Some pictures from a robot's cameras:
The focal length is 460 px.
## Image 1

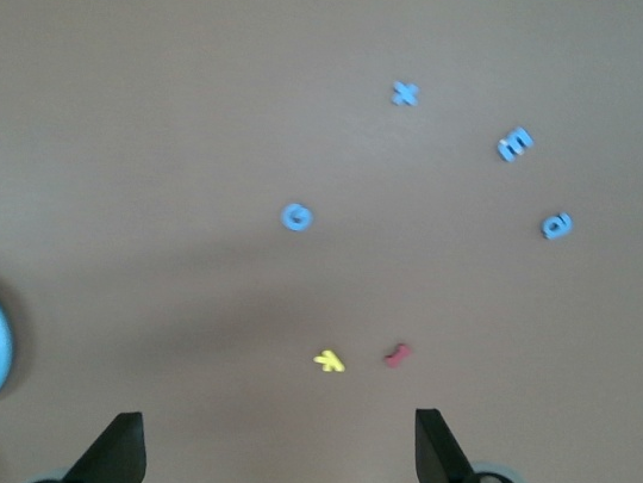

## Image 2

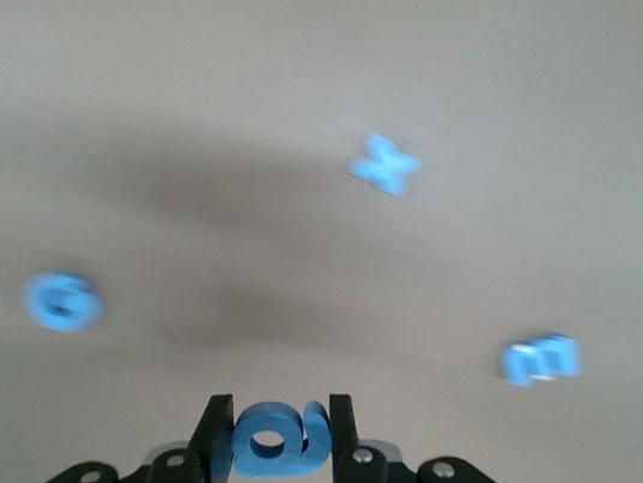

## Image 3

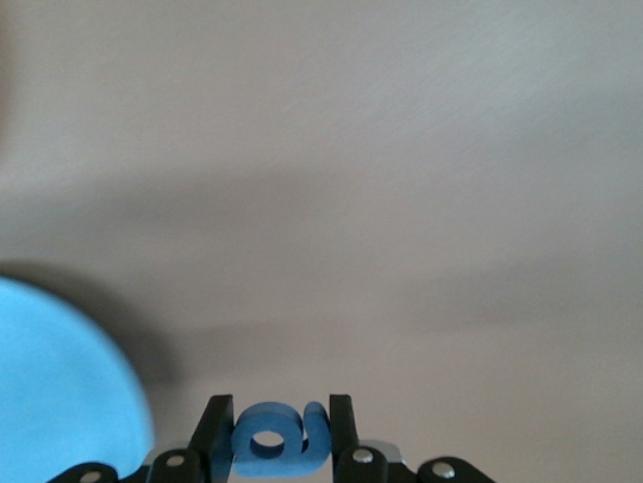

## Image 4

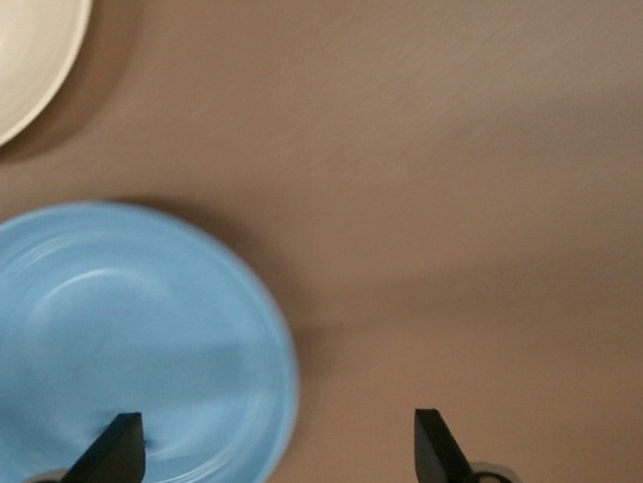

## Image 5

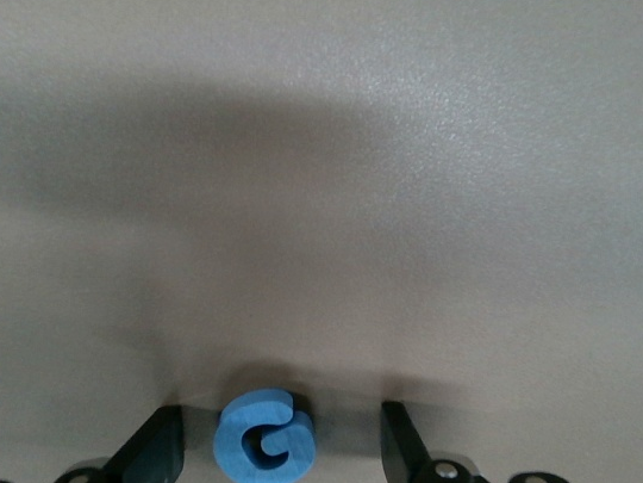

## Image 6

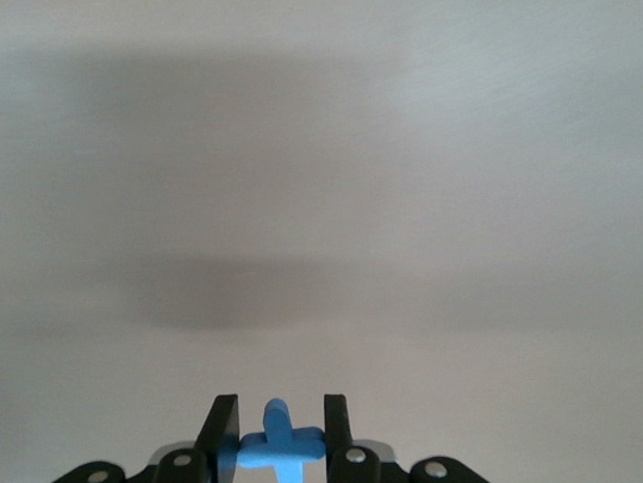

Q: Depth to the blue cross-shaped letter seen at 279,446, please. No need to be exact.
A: 142mm
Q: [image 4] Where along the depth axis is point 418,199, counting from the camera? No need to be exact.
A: 251mm
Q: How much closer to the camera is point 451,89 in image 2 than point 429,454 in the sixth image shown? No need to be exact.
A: 43mm
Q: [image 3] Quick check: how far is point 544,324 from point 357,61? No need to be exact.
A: 186mm
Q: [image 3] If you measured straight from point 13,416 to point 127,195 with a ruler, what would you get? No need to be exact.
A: 158mm
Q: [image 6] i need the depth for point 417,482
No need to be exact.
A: 104mm
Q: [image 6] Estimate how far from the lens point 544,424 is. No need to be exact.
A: 277mm
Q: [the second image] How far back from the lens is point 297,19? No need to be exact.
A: 233mm
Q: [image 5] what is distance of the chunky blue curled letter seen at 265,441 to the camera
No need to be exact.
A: 139mm
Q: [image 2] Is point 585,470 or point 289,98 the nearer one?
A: Point 289,98
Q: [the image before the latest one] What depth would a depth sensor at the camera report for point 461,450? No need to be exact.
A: 151mm
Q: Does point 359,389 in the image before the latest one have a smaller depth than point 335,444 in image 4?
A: Yes
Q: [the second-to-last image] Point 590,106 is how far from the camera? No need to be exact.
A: 129mm
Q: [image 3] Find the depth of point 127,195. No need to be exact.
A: 253mm
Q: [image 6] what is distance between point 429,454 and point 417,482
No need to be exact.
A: 200mm
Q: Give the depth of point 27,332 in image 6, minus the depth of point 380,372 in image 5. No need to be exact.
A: 110mm
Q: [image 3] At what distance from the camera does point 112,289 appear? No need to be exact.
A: 264mm
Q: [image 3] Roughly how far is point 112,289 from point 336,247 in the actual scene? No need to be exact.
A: 132mm
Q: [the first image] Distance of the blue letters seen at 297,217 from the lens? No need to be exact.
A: 566mm
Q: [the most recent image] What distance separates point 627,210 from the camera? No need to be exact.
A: 236mm
